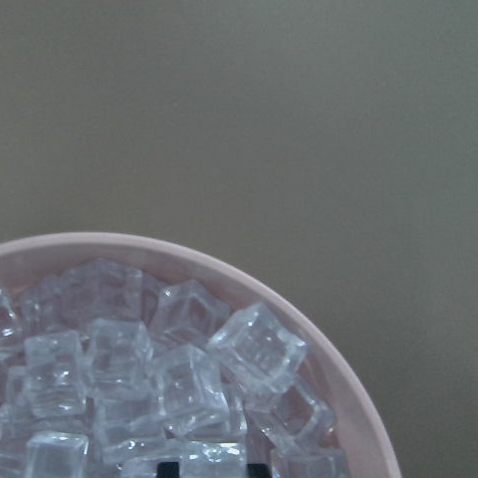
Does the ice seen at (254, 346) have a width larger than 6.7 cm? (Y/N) N
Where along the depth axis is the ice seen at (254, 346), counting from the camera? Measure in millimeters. Roughly 154 mm
